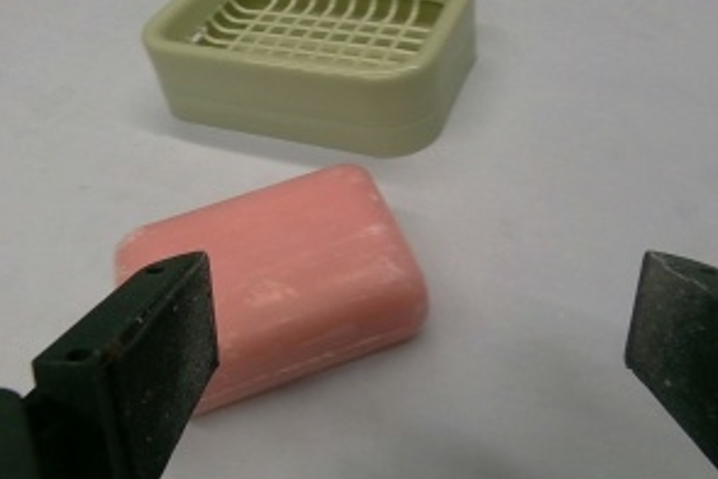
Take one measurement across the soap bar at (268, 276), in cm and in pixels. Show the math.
Actual span ≈ 5.3 cm
Edge pixels: (239, 196), (304, 376)
Apparent span = √((304 - 239)² + (376 - 196)²) = 191 px
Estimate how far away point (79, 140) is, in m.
0.224
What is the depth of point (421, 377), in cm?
14.4
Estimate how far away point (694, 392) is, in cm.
8.1
